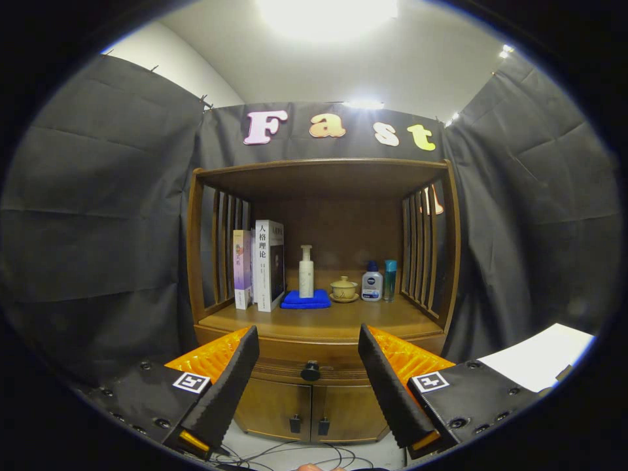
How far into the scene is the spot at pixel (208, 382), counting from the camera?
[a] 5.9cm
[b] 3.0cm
[a]

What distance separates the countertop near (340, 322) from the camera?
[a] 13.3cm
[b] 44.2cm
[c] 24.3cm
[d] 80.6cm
[b]

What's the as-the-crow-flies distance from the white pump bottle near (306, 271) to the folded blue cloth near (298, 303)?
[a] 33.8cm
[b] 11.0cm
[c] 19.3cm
[b]

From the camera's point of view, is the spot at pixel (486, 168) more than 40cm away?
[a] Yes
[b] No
[a]

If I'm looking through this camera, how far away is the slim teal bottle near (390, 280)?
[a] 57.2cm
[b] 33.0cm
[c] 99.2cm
[a]

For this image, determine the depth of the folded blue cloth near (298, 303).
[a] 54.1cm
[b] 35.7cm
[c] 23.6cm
[a]

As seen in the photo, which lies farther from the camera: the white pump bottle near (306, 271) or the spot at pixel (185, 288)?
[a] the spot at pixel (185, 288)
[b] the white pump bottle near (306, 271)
[a]

